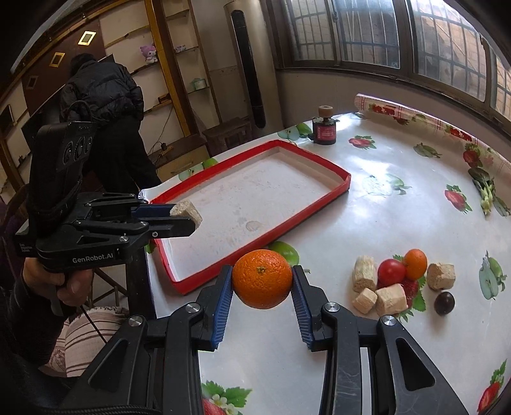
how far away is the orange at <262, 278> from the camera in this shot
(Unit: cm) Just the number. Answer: 10.2
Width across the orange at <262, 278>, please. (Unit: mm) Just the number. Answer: 34
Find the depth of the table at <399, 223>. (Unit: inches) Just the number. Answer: 9.3
